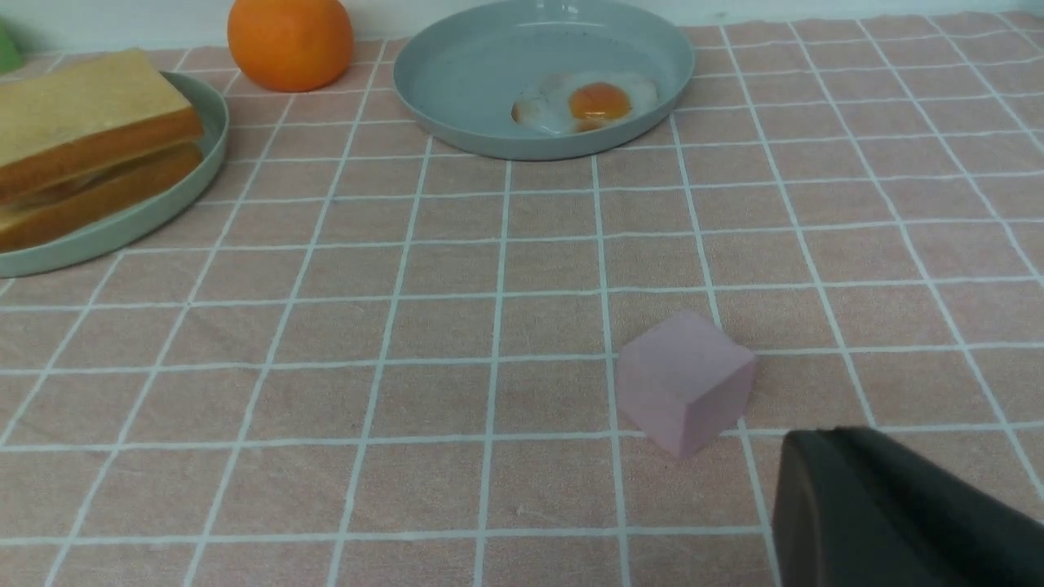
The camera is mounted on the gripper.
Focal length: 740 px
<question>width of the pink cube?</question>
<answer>5.0 cm</answer>
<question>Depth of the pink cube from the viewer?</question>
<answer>25.1 cm</answer>
